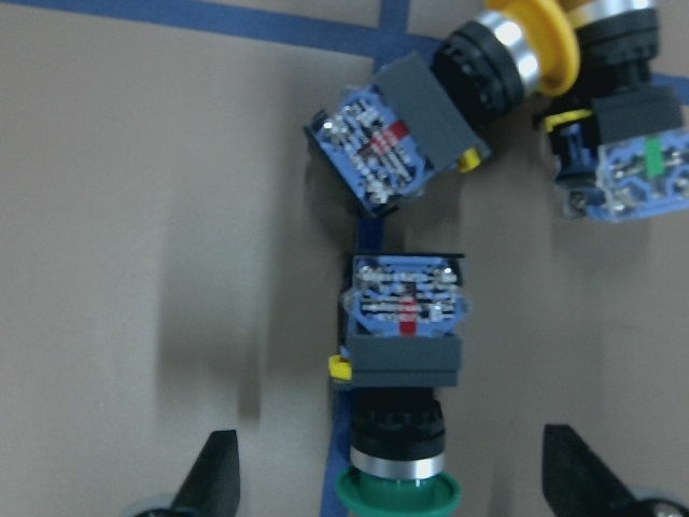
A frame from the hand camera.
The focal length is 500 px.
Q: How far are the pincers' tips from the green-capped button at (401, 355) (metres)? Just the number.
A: 0.03
